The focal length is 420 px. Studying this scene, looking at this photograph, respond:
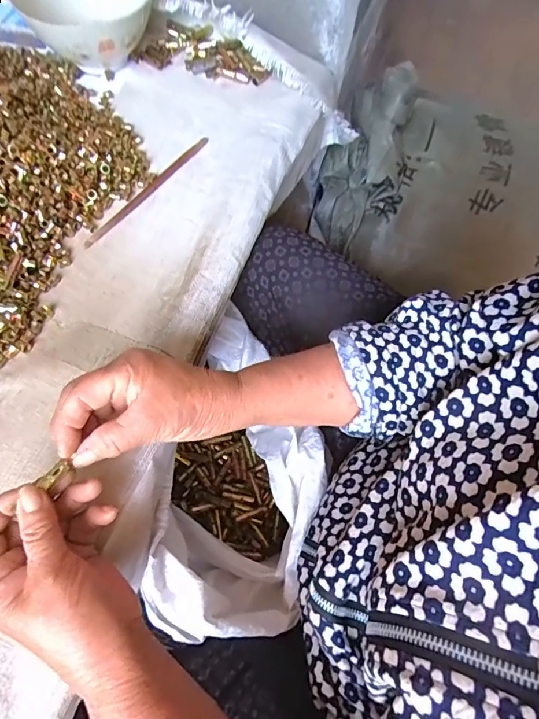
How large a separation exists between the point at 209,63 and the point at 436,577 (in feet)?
1.870

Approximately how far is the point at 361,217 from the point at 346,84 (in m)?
0.191

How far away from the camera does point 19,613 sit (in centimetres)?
22.8

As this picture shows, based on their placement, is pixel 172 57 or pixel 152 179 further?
pixel 172 57

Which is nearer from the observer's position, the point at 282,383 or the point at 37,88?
the point at 282,383

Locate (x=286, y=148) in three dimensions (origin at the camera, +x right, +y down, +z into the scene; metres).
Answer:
(0.018, -0.228, 0.459)

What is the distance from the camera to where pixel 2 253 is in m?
0.373

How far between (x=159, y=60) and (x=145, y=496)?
0.508 meters

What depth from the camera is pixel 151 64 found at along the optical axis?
0.507m

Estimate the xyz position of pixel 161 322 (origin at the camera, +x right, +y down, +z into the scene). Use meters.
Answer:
(-0.099, -0.034, 0.380)

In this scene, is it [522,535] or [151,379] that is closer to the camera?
[522,535]

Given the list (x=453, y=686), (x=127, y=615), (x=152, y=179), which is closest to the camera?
(x=453, y=686)

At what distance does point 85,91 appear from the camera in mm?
484

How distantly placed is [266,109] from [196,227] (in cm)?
17.9

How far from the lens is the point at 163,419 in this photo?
267 millimetres

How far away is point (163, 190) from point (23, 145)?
136 mm

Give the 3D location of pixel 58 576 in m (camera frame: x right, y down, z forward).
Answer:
(-0.118, 0.122, 0.231)

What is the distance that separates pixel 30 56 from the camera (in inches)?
19.50

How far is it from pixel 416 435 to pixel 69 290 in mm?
326

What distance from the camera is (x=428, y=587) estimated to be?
8.87 inches

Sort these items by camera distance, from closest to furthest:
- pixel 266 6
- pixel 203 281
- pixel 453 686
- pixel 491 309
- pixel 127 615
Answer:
pixel 453 686
pixel 127 615
pixel 491 309
pixel 203 281
pixel 266 6

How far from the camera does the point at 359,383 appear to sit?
311mm

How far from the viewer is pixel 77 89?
484 mm
